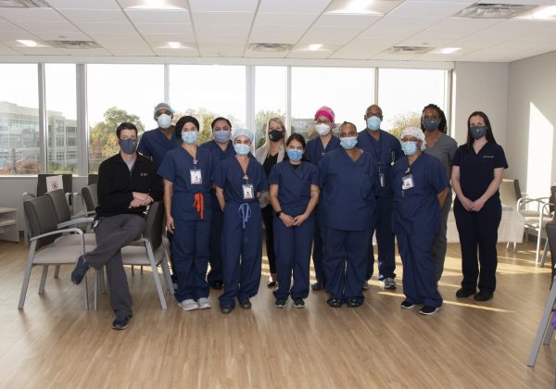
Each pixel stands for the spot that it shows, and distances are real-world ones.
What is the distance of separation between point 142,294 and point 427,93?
19.8ft

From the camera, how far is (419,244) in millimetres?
4340

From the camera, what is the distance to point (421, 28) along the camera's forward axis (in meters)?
6.36

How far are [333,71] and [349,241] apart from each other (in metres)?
5.09

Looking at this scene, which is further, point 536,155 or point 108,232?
point 536,155

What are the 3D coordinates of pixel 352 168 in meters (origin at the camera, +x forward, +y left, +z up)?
(4.38, -0.56, 0.20)

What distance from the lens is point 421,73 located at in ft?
30.2

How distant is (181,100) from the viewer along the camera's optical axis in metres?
8.91

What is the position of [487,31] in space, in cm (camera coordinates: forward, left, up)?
(655, -234, 181)

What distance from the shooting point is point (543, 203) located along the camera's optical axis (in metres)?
6.71

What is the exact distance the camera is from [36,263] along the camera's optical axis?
4.39 metres

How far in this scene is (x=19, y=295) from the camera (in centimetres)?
485

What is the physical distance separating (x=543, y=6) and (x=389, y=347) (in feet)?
12.0

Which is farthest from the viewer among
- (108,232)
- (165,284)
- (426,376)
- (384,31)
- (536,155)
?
(536,155)

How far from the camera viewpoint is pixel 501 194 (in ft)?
25.3

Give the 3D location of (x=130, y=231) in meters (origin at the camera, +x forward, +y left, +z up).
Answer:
(4.18, 1.05, -0.26)

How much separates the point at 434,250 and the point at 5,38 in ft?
18.3

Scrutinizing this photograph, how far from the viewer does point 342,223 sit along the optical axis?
440 cm

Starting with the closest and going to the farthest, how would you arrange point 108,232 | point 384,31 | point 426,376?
point 426,376, point 108,232, point 384,31

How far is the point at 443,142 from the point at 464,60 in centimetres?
442

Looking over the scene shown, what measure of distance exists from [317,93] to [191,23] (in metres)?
3.24

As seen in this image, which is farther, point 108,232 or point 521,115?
point 521,115

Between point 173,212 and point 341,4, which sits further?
point 341,4
